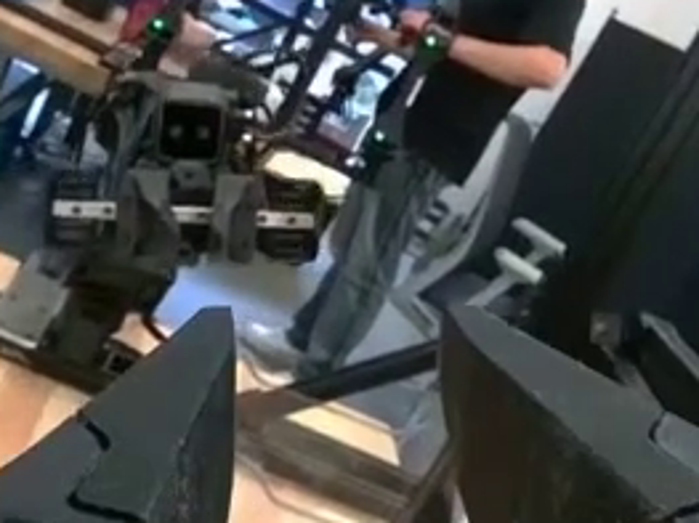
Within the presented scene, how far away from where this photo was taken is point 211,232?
22.27 inches

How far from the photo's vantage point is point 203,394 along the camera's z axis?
0.080 metres

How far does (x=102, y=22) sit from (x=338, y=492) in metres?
2.109

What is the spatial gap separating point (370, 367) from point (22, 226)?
7.050 ft

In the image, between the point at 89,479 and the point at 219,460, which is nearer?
the point at 89,479

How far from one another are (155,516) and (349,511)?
0.796 metres

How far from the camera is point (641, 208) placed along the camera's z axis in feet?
2.453

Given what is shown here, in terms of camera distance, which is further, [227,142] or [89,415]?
[227,142]

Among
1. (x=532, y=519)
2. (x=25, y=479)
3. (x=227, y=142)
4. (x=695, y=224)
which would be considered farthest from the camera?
(x=695, y=224)

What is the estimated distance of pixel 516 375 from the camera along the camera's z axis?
86 millimetres

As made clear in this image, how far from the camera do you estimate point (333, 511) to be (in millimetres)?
814

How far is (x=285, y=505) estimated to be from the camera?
784mm

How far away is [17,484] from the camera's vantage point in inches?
2.44

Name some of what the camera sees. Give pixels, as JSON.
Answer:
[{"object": "person", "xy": [469, 110]}]

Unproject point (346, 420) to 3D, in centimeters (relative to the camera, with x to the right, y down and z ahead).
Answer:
(-0.6, 17.2, 95.7)

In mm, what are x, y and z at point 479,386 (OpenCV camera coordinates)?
(14, 13, 95)

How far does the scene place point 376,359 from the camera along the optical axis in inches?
31.57

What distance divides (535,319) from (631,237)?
0.107m
